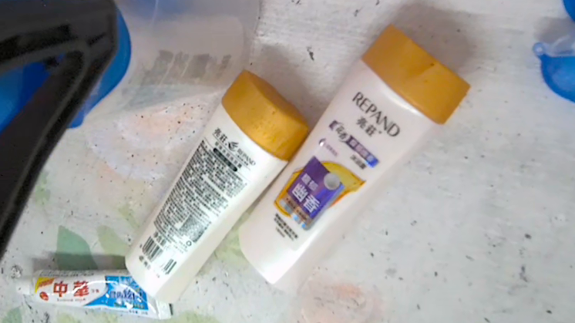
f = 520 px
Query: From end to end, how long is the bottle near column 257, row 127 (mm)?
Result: 123mm.
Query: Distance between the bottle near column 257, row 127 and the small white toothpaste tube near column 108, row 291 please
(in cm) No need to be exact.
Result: 14cm.
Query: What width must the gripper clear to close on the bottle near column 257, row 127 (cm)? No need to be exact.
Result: 4cm.
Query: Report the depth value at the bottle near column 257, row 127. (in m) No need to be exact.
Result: 0.24m.
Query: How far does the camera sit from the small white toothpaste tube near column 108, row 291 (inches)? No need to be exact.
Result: 12in.
